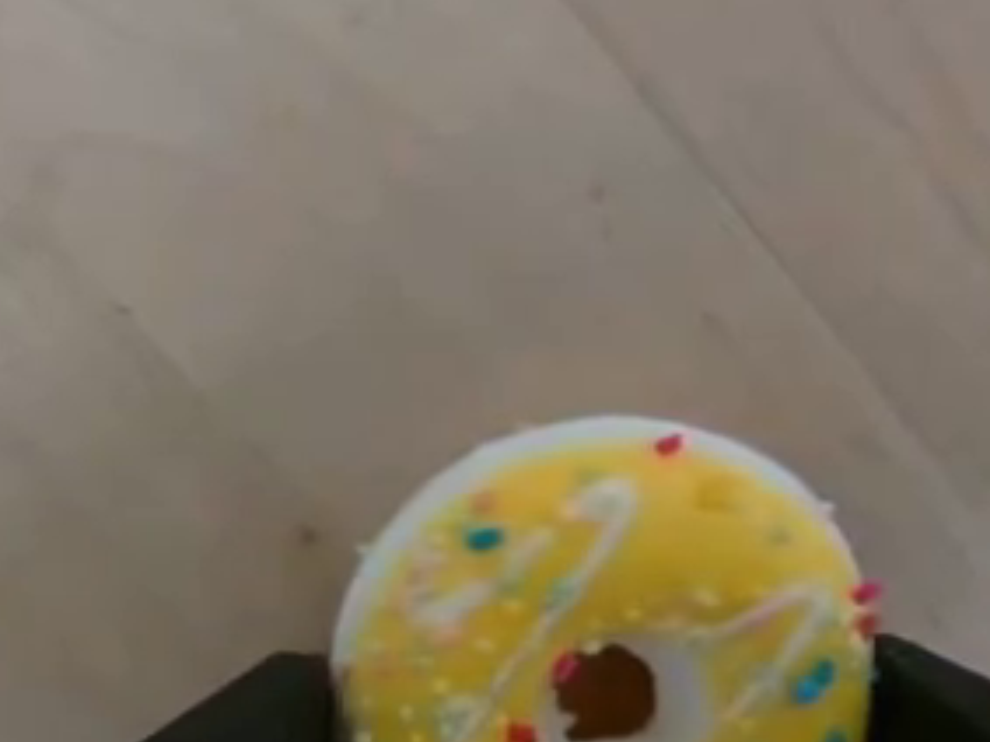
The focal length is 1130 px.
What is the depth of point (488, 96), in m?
0.099
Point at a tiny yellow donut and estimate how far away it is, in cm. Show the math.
Location: (603, 624)
Endpoints: (339, 669), (866, 706)
Apparent size = sqrt((866 - 339)**2 + (706 - 669)**2) = 528 px
True size ~ 4.4 cm
Distance from the camera = focal length * true size / apparent size = 1130 * 4.4 / 528 = 9.4 cm
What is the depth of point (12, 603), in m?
0.103
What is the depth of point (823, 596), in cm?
9.2
